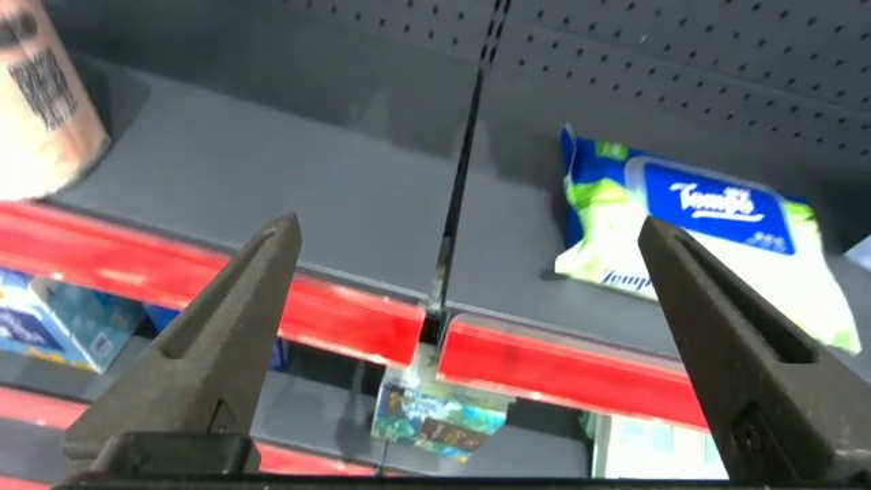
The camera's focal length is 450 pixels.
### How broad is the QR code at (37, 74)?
Close to 0.022 m.

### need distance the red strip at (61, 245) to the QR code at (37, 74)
Just about 0.095 m.

